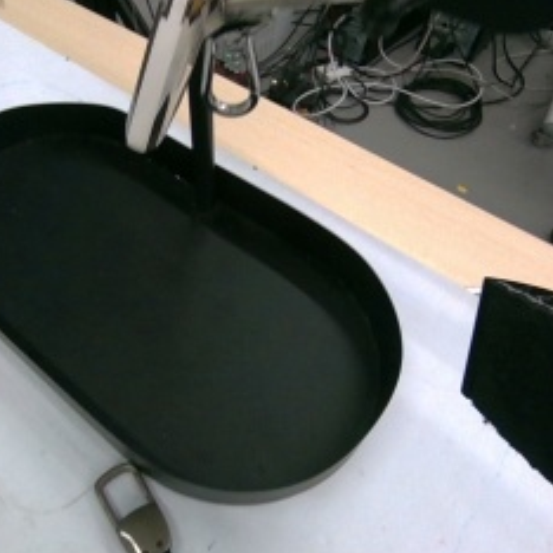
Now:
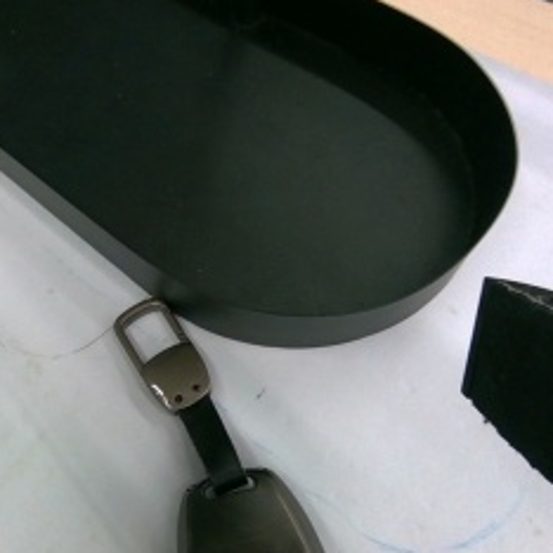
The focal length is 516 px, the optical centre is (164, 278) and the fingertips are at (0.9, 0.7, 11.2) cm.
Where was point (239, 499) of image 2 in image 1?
out of view
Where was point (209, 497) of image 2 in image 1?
out of view
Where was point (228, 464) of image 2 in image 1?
out of view
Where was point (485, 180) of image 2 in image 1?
[386, 357]
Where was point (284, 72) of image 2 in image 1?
[234, 256]
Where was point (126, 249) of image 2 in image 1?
[101, 423]
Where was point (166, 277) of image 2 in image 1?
[133, 452]
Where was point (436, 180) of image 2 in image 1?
[350, 356]
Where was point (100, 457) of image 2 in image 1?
out of view
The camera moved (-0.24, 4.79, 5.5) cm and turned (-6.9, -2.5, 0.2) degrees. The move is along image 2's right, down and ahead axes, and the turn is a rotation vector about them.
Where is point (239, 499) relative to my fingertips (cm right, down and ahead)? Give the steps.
Match in image 1: out of view, so can't triangulate
Depth by eye ≈ 14.4 cm
Right of the camera = (x − centre x) × depth / focal length = (239 − 164) × 14.4 / 516 = 2.1 cm
Down from the camera = (y − centre y) × depth / focal length = (499 − 278) × 14.4 / 516 = 6.2 cm
From the fingertips = (right, down, depth) − fingertips = (2.1, 6.2, 14.4) − (0.9, 0.7, 11.2) = (1.2, 5.5, 3.2) cm
Is that point where the fingertips would close? no
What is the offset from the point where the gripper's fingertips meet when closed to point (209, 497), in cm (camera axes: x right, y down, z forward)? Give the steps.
Match in image 1: out of view, so can't triangulate
Depth by eye ≈ 14.6 cm
Right of the camera = (x − centre x) × depth / focal length = (209 − 164) × 14.6 / 516 = 1.3 cm
Down from the camera = (y − centre y) × depth / focal length = (497 − 278) × 14.6 / 516 = 6.2 cm
From the fingertips = (right, down, depth) − fingertips = (1.3, 6.2, 14.6) − (0.9, 0.7, 11.2) = (0.4, 5.5, 3.4) cm
Is that point where the fingertips would close? no
